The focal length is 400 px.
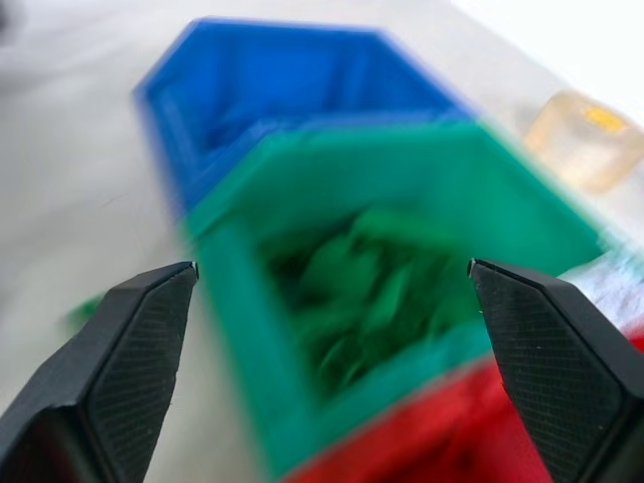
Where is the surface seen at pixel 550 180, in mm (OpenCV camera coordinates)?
(127, -32, 213)

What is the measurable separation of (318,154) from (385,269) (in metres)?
0.069

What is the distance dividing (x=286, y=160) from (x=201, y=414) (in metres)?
0.115

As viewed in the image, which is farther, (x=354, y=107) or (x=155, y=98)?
(x=354, y=107)

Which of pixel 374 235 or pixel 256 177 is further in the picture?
pixel 374 235

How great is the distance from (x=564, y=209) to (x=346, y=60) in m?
0.183

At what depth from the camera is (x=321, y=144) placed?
7.05 inches

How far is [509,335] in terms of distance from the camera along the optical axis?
0.276 feet

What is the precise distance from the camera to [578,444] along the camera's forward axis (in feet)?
0.209

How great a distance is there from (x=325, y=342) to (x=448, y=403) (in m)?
0.064

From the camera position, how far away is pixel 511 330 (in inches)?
3.28

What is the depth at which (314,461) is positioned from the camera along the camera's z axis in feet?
0.395

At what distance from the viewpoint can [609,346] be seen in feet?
0.201

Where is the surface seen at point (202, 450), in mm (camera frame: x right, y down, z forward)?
(-46, 85, 160)

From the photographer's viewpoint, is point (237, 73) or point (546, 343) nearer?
point (546, 343)

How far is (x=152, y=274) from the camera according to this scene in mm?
84

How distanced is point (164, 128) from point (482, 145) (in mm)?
185

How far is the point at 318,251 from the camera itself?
20.9 cm

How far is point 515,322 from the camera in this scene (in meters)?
0.082

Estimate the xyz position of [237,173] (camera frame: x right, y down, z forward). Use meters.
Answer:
(-0.034, -0.029, 0.172)

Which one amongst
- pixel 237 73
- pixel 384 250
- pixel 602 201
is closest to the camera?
pixel 384 250

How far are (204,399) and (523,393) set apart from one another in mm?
136

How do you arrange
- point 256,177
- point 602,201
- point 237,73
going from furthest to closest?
1. point 602,201
2. point 237,73
3. point 256,177
